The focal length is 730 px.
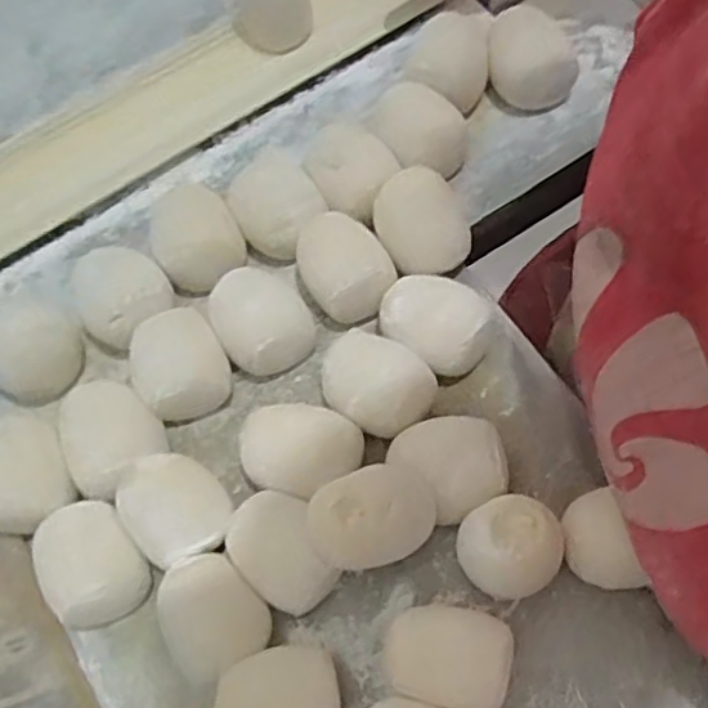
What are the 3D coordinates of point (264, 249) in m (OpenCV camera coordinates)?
(-0.052, -0.061, 0.482)

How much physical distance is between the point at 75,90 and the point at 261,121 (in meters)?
0.145

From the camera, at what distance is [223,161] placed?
54.4 centimetres

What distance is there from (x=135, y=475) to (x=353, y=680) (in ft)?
0.511

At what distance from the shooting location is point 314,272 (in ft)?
1.468

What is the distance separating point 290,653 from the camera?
0.355 metres

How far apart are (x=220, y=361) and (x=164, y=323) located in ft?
0.124

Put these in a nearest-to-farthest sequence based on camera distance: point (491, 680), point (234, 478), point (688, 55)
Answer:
point (688, 55) → point (491, 680) → point (234, 478)

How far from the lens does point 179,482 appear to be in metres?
0.396

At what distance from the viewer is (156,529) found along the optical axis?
0.381m

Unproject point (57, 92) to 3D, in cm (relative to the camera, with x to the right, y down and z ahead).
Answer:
(-20.6, -18.0, 59.2)

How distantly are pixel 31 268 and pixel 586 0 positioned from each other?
17.05 inches

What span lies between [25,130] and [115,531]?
324mm

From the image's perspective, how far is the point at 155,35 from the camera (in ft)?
1.984

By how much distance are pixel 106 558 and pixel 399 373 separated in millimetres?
179

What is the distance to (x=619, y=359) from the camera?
322 millimetres

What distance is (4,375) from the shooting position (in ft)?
1.484

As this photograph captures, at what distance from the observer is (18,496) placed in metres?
0.409

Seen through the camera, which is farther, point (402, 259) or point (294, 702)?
point (402, 259)

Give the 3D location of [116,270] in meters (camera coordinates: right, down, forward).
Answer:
(-0.136, -0.044, 0.466)

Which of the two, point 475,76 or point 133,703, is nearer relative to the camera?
point 133,703

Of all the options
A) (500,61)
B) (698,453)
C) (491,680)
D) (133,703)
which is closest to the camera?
(698,453)

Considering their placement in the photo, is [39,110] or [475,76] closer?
[475,76]
